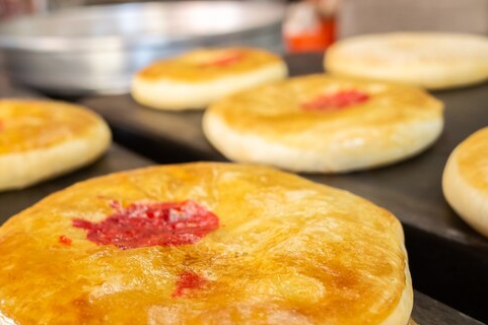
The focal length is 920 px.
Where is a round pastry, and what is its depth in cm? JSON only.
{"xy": [325, 124], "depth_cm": 57.1}
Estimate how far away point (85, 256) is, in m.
0.43
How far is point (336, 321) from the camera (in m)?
0.39
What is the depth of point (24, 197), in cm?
57.3
